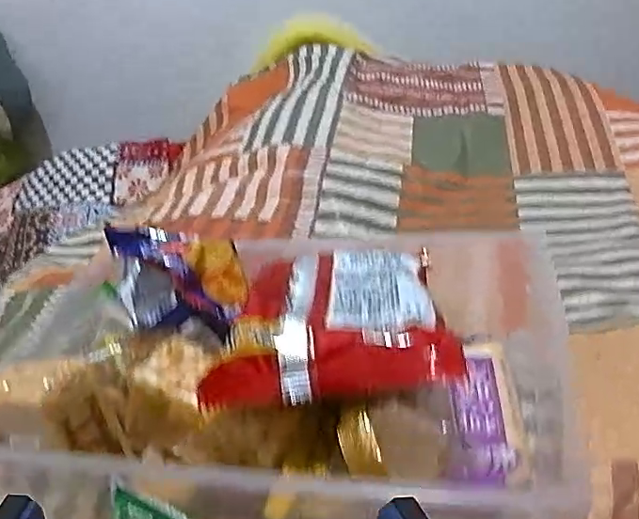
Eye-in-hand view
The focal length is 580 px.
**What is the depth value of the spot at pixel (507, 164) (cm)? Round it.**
59

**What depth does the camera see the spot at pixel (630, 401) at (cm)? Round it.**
25

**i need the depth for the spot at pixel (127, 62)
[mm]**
1573

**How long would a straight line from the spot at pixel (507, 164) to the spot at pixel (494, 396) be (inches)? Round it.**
16

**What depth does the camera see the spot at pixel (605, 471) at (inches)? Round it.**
8

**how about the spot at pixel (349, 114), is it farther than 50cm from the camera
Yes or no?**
Yes

